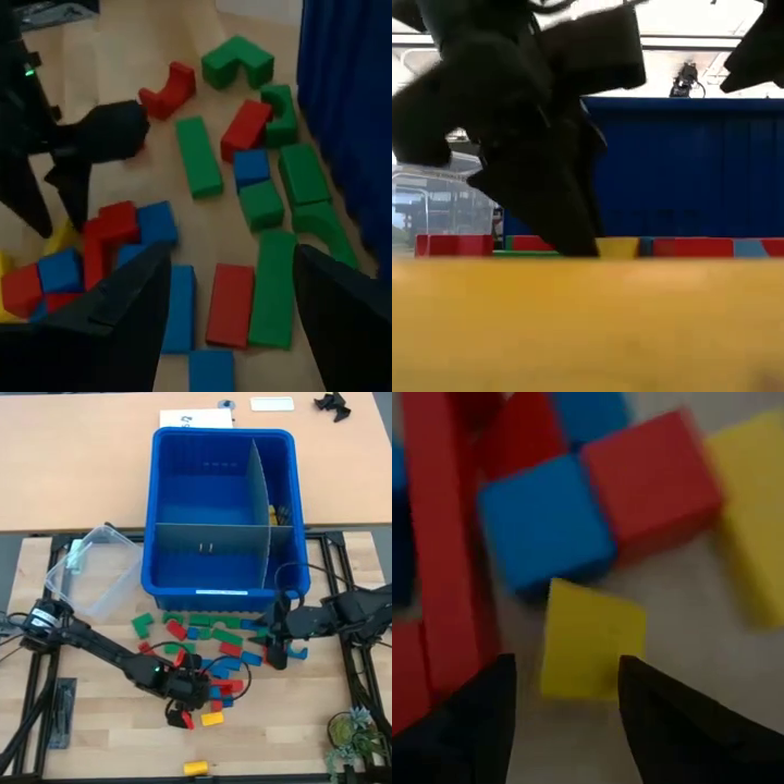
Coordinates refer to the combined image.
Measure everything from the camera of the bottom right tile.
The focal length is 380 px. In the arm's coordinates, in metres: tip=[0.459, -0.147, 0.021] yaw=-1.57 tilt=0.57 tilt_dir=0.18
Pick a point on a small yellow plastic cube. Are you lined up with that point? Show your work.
Small yellow plastic cube: at (591, 639)
Going straight down, the gripper lands at: (571, 669)
Offset right in the image ≈ 0.006 m
Offset up in the image ≈ 0.009 m
Image right, in the arm's axes = (cos(yaw), sin(yaw)) = (cos(-1.57), sin(-1.57)) = (0.001, -1.000)
Image up, in the arm's axes = (-sin(yaw), cos(yaw)) = (1.000, 0.001)
Move = offset right · image right + offset up · image up = 0.006 · (0.001, -1.000) + 0.009 · (1.000, 0.001) = (0.009, -0.006) m
Target = tip + move = (0.459, -0.147) + (0.009, -0.006) = (0.468, -0.153) m
Length of the move = √(0.009² + (-0.006)²) = 0.011 m
Lined up (within 0.02 m)? 0.011 < 0.02, so yes
